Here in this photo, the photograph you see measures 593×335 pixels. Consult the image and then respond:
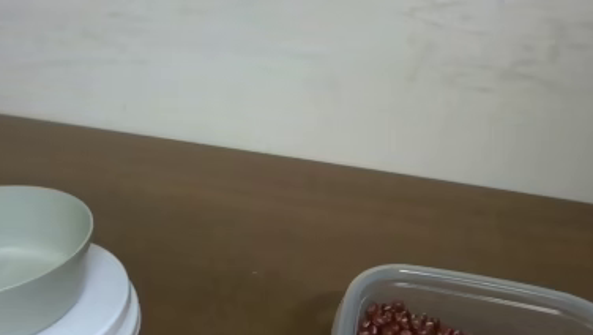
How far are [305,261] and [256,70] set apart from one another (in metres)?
0.27

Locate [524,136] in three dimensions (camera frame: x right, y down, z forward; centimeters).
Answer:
(25.3, -3.4, 57.1)

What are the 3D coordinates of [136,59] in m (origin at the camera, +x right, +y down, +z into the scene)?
(-0.196, -0.131, 0.638)

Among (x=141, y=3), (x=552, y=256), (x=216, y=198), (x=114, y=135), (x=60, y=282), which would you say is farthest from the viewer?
(x=114, y=135)

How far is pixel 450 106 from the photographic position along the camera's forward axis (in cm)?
57.6

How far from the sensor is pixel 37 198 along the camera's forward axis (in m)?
0.34

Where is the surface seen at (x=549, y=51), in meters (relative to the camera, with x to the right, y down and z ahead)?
(0.260, -0.118, 0.533)

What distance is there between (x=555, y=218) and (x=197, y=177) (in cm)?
39.2

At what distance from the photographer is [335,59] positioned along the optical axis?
586 millimetres

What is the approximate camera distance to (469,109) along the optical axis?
1.879 feet

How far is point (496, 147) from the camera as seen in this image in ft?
1.91

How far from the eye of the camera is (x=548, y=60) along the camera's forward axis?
0.54 m

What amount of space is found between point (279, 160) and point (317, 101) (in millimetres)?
84

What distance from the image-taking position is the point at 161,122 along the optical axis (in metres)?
0.66

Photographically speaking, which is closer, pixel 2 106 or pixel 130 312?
pixel 130 312

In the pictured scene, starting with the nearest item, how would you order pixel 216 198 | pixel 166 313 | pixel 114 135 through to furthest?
1. pixel 166 313
2. pixel 216 198
3. pixel 114 135

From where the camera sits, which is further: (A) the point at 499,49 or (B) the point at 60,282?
(A) the point at 499,49

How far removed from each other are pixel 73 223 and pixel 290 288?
169mm

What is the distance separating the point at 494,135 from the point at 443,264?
0.20 m

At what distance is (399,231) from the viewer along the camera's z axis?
1.629 feet

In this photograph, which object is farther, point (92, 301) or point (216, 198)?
point (216, 198)

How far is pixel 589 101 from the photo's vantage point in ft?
1.78

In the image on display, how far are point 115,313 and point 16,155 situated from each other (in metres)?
0.37
